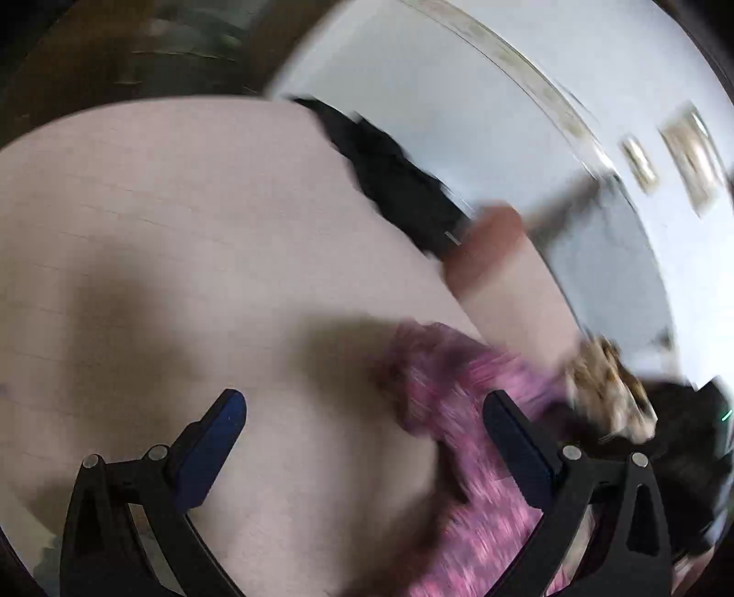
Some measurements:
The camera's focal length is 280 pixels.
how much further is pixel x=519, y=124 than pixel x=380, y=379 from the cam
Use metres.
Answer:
0.281 metres
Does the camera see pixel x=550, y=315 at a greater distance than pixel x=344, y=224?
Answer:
yes
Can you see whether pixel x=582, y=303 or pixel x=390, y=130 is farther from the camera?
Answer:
pixel x=390, y=130
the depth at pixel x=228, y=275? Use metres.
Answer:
0.234 metres
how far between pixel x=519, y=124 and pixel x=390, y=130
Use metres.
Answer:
0.393 metres
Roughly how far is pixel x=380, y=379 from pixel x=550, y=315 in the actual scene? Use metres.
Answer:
0.513 metres
